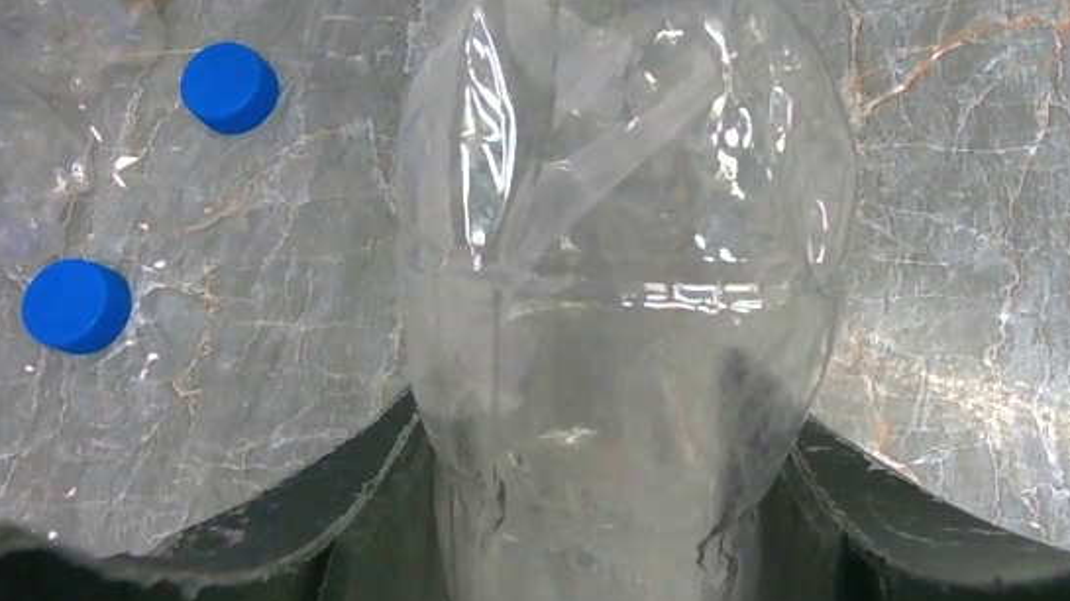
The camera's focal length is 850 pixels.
Q: Which direction, left or right, would a camera pan that heads away from the cap @ (230,83)?
A: Right.
Q: To slide the cap @ (230,83) toward the centre of the photo, which side of it should you push on, left or right?
A: Left.
